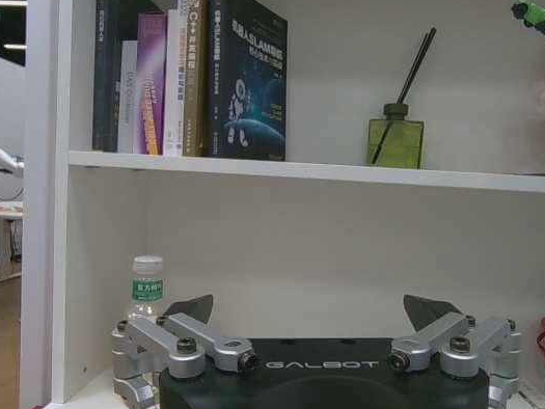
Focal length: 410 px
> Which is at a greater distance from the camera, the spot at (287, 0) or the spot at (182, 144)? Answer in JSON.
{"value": "spot at (287, 0)"}
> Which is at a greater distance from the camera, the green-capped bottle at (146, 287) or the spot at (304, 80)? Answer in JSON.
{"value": "spot at (304, 80)"}
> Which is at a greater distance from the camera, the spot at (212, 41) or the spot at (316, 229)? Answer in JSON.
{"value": "spot at (316, 229)"}
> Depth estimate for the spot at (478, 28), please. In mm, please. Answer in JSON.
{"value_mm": 661}
